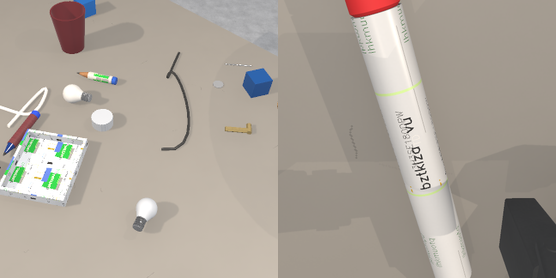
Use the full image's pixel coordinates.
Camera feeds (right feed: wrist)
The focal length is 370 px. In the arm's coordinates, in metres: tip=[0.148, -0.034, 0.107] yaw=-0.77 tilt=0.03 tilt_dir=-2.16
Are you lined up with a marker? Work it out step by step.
Marker: pixel (410, 130)
Going straight down, the gripper lands at: (364, 183)
Gap right in the picture ≈ 0.017 m
Gap up in the picture ≈ 0.028 m
Picture right, in the arm's axes = (cos(yaw), sin(yaw)) = (cos(-0.77), sin(-0.77)) = (0.718, -0.696)
Picture up, in the arm's axes = (-sin(yaw), cos(yaw)) = (0.696, 0.718)
Move = gap right × picture right + gap up × picture up = 0.017 × (0.718, -0.696) + 0.028 × (0.696, 0.718) = (0.032, 0.008) m
New position = tip + move = (0.148, -0.034) + (0.032, 0.008) = (0.180, -0.026) m
Distance to move = √(0.032² + 0.008²) = 0.033 m
Lined up (within 0.02 m)? 0.033 ≥ 0.02, so no
